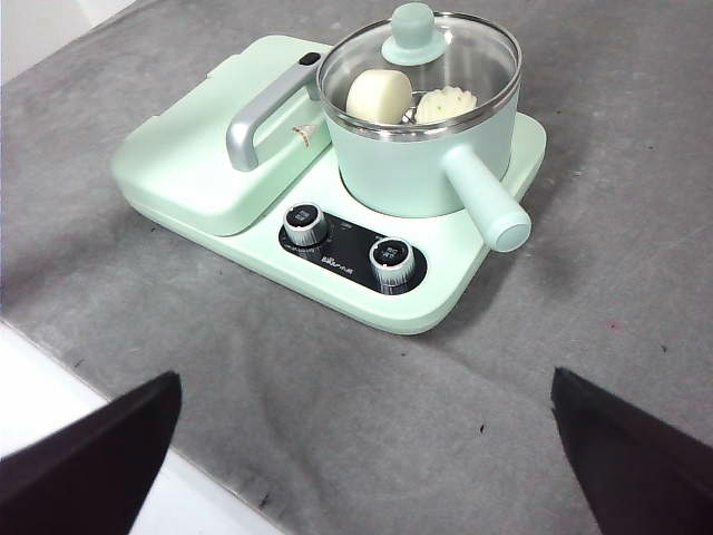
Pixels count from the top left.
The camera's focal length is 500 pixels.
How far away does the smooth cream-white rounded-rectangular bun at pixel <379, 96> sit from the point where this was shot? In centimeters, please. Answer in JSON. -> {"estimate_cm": 41.0}
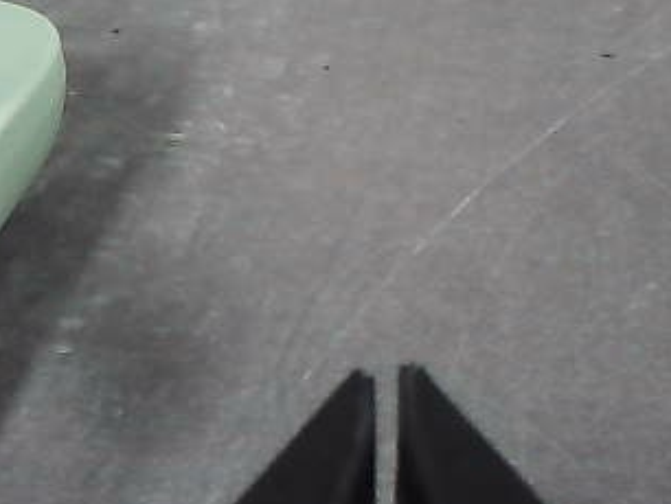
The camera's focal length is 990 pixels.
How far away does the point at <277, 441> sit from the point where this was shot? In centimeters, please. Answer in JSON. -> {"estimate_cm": 26.7}
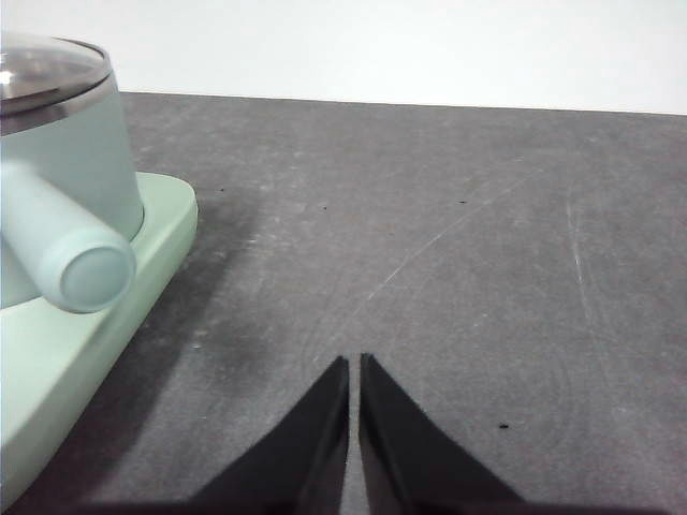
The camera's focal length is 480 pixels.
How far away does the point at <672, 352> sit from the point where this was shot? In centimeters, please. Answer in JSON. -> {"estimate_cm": 29.0}
